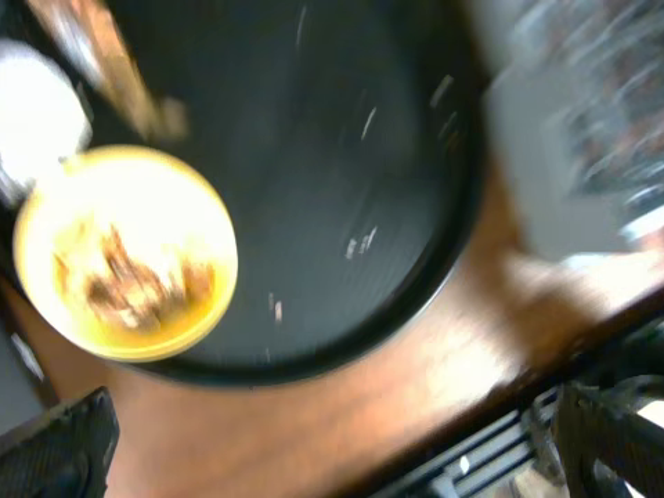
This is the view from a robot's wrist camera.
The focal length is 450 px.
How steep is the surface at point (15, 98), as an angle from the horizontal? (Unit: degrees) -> 8
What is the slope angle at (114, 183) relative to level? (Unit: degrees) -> 47
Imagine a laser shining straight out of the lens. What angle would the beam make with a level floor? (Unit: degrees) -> 74
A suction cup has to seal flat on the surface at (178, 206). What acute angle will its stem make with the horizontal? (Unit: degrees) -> 41
